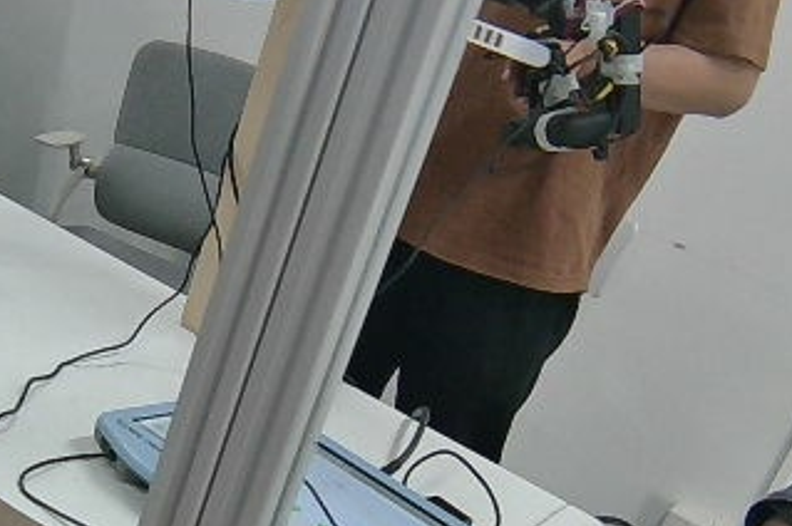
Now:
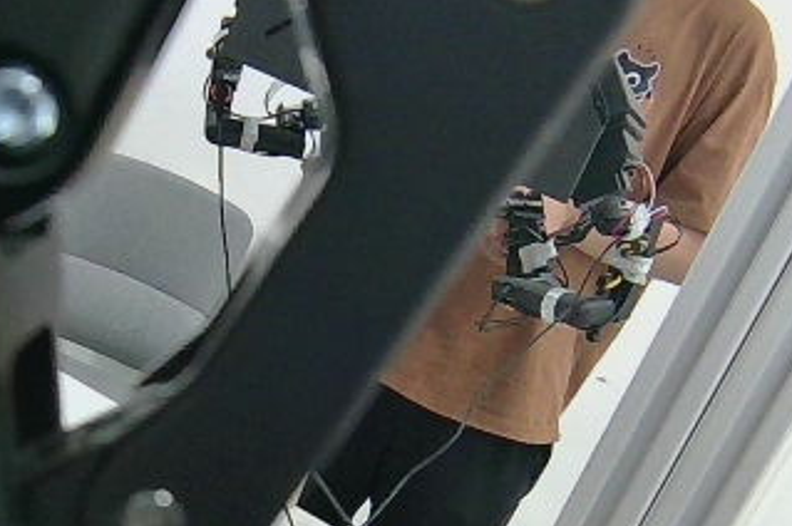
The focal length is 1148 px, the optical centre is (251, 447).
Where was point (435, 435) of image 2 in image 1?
[446, 284]
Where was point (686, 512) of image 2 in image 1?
[342, 181]
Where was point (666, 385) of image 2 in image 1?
[316, 53]
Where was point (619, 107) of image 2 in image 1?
out of view
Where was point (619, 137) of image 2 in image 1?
out of view
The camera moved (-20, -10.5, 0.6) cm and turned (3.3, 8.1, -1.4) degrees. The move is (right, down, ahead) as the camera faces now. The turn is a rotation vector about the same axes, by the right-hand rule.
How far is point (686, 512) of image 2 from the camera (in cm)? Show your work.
Match in image 1: (342, 181)
Lens distortion: small
Without the rotation = (342, 181) rotated by (-3.3, -8.1, 1.4) degrees = (185, 251)
Disparity in x = 185 − 686 = -501 px
Pixels from centre = 185 − 251 = -66 px
Depth = (focal length × move right − pixels from centre × move ahead) ÷ disparity = (1148 × (-20) − (-66) × 0.6) ÷ (-501) = (-22960 − (-39.6)) ÷ (-501) = -22920.4 ÷ (-501) = 45.7 cm
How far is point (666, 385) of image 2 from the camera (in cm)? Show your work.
Match in image 1: (316, 53)
Lens distortion: small
Without the rotation = (316, 53) rotated by (-3.3, -8.1, 1.4) degrees = (162, 125)
Disparity in x = 162 − 666 = -504 px
Pixels from centre = 162 − 251 = -89 px
Depth = (focal length × move right − pixels from centre × move ahead) ÷ disparity = (1148 × (-20) − (-89) × 0.6) ÷ (-504) = (-22960 − (-53.4)) ÷ (-504) = -22906.6 ÷ (-504) = 45.4 cm
